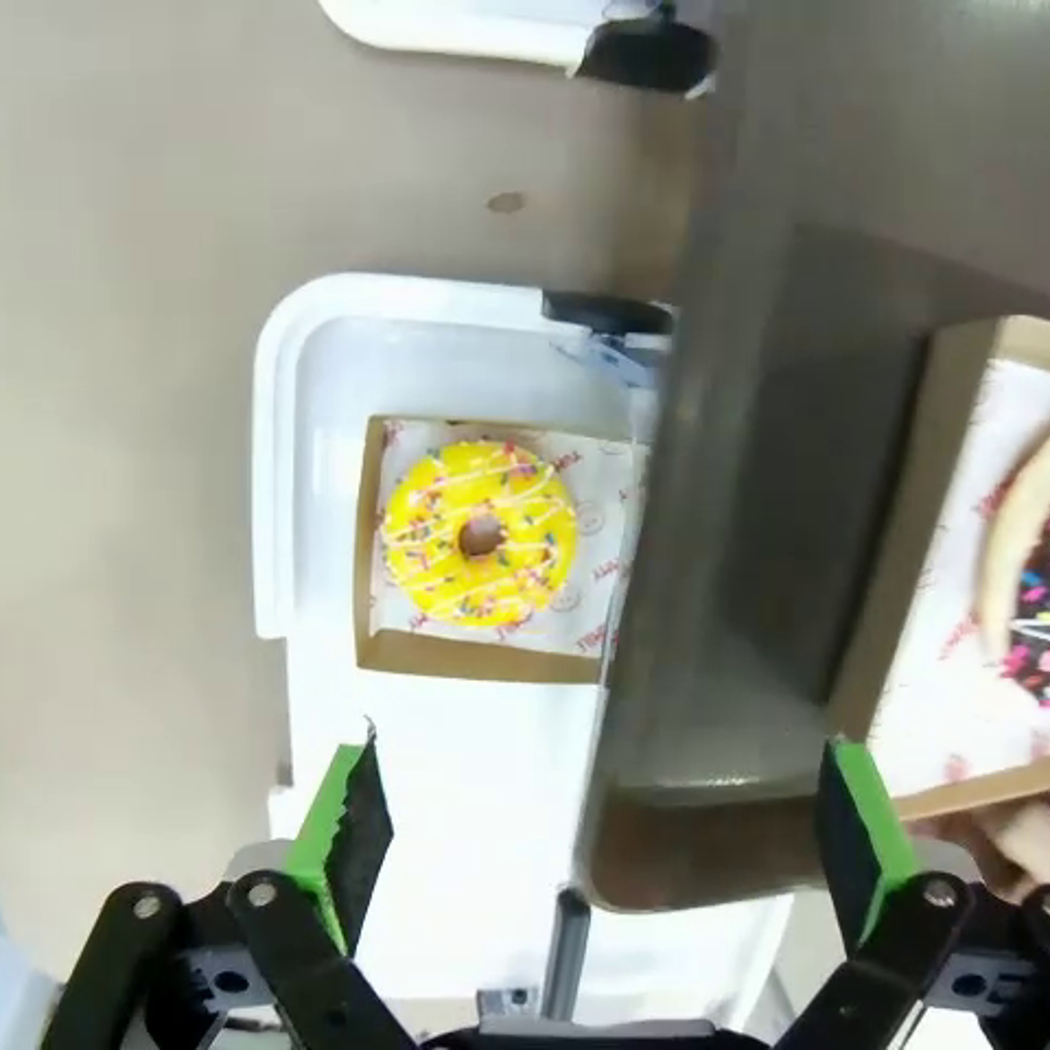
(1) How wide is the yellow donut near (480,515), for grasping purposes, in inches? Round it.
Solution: 4 inches
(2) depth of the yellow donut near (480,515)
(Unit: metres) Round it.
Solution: 0.37 metres
